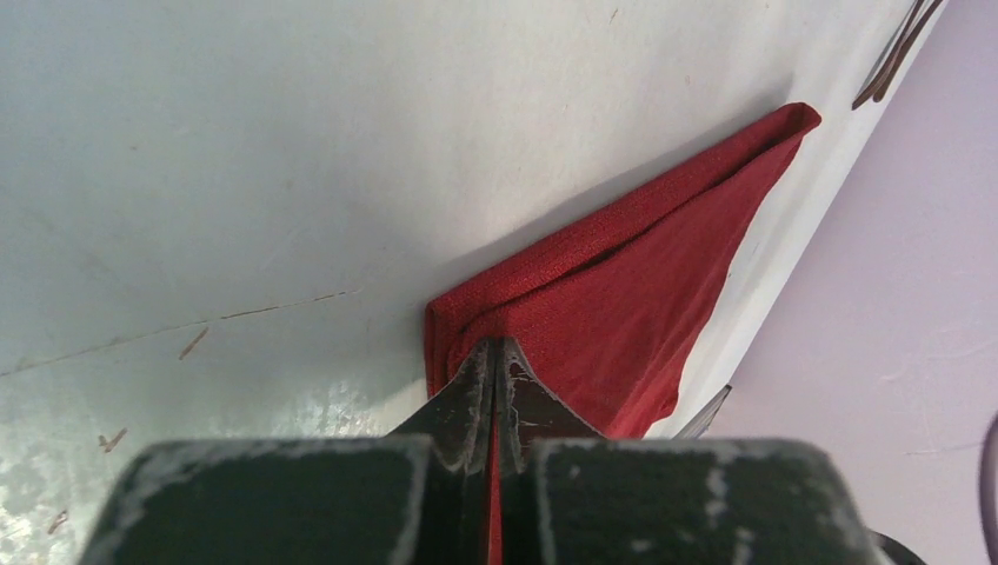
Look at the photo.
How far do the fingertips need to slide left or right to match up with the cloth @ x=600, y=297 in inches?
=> 1.5 inches to the right
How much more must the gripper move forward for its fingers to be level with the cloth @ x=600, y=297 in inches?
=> about 1.3 inches
